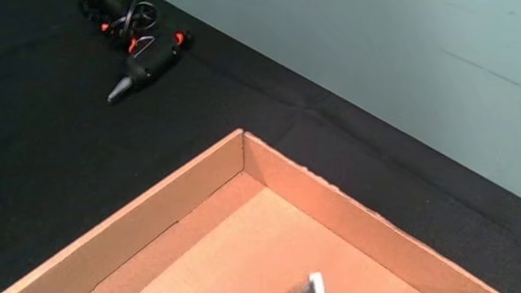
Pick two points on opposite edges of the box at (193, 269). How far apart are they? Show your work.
Physical size: about 22.6 cm
Opposite edges: (32, 271), (456, 266)
Size in the image = sqrt((456 - 32)^2 + (271 - 266)^2) = 424 px
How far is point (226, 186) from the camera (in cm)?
28.5
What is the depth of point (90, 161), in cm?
28.8
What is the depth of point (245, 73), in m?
0.383
